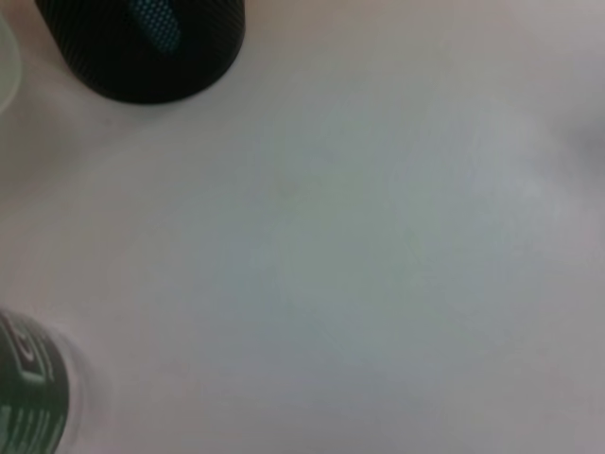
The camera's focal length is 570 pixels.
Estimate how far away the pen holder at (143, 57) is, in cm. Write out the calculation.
Actual size: about 6.9 cm
Edges: (60, 52), (238, 52)
Size in the image = 238 - 60 = 178 px
Depth = focal length * actual size / size in the image = 570 * 6.9 / 178 = 22.1 cm
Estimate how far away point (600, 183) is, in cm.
23.6
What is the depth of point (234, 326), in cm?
20.9
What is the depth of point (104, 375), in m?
0.201
